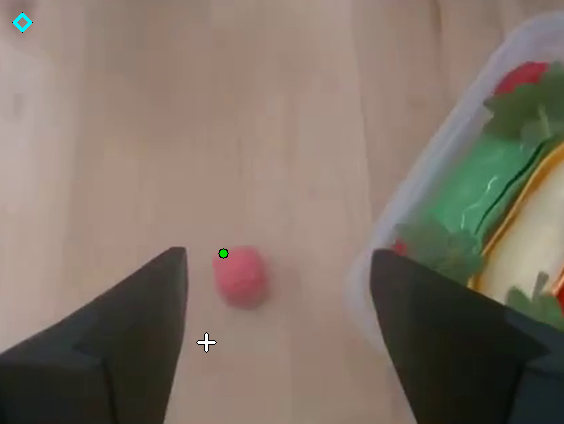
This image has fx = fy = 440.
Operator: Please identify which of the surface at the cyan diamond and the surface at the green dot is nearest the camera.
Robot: The surface at the green dot sits closer.
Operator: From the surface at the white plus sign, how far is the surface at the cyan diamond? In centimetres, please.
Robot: They're about 27.0 cm apart.
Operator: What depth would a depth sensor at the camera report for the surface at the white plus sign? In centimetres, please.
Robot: The depth is 23.8 cm.
